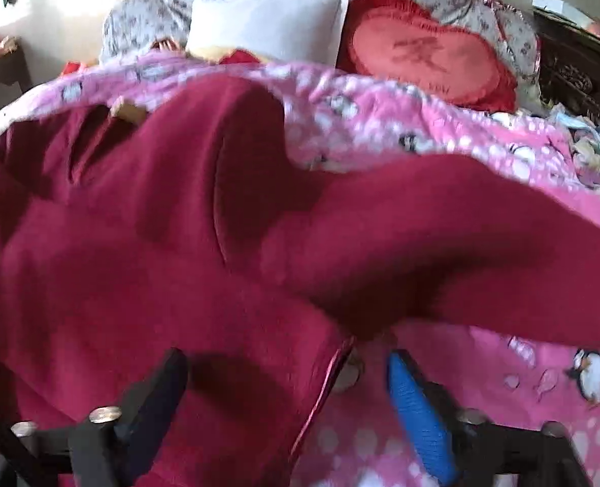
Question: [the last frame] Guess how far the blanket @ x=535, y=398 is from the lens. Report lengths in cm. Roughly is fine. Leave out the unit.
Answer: 13

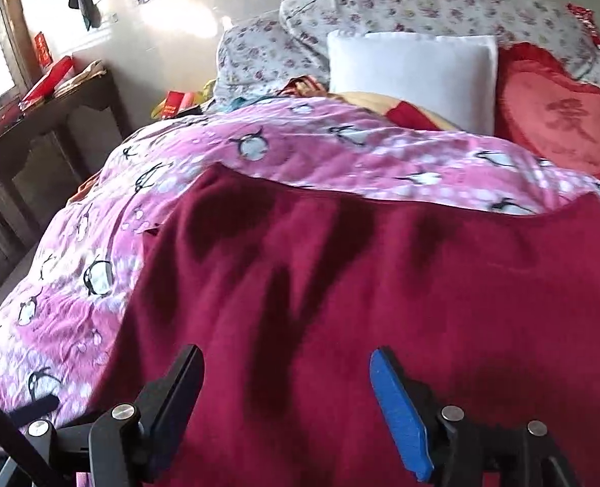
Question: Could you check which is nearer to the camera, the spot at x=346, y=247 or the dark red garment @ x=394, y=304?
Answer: dark red garment @ x=394, y=304

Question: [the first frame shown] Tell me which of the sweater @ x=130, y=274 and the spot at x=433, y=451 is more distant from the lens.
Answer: sweater @ x=130, y=274

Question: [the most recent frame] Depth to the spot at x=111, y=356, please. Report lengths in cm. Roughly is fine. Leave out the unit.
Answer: 18

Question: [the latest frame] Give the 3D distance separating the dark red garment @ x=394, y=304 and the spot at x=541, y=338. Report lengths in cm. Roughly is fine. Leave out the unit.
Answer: 9

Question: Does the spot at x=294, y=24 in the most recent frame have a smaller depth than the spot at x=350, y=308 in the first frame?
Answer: No

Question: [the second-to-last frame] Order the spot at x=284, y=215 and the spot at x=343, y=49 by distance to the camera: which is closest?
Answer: spot at x=284, y=215

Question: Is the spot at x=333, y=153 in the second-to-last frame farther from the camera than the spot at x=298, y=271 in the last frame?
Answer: Yes

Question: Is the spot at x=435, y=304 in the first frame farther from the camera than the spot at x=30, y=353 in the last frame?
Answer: No

